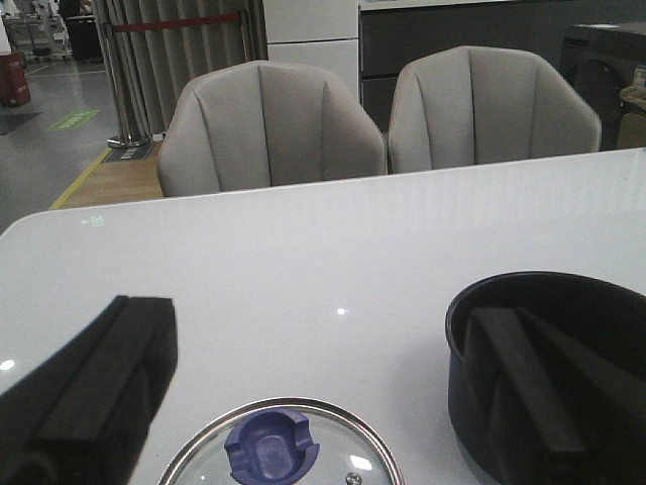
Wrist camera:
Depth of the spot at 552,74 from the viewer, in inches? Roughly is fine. Roughly 45in
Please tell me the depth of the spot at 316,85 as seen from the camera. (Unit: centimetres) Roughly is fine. Roughly 111cm
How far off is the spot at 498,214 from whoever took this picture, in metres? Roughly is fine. Roughly 0.72m
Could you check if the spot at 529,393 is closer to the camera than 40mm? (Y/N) N
